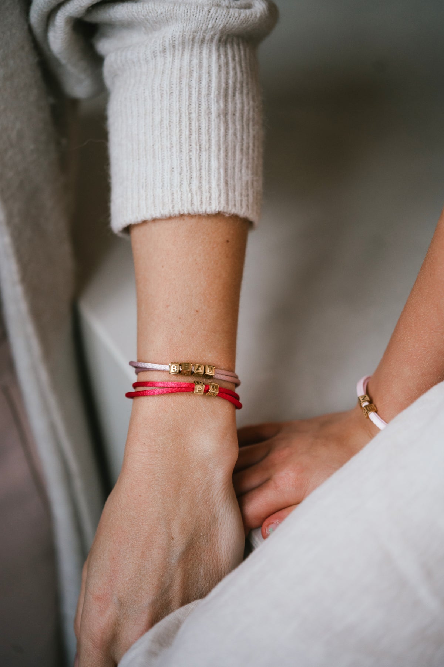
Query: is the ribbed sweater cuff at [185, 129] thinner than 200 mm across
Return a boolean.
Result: true
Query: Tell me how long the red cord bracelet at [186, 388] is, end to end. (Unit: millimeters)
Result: 56 mm
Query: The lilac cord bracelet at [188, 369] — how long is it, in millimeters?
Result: 59 mm
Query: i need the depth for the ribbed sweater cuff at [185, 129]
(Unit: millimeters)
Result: 290 mm
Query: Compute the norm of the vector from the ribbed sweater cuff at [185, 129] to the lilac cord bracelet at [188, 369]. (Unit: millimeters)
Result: 129 mm
